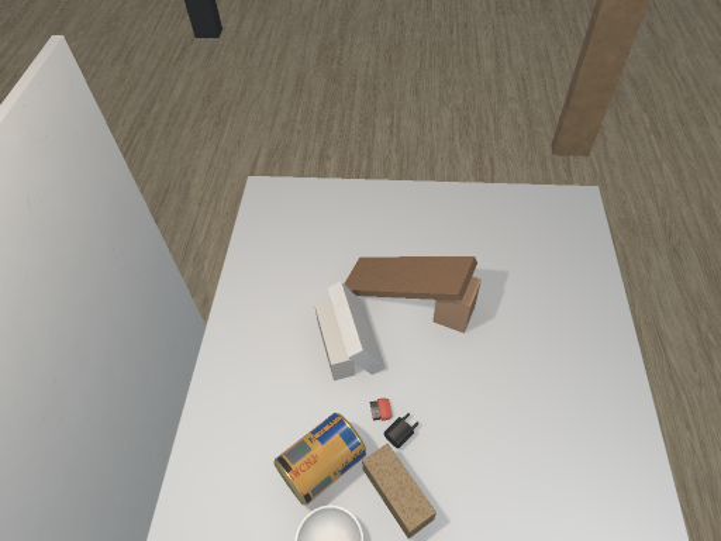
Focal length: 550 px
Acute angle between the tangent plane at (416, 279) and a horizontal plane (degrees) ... 27°
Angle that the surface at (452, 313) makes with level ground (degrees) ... 90°
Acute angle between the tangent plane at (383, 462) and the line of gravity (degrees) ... 90°
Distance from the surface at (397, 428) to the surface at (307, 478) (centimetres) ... 15.3 cm
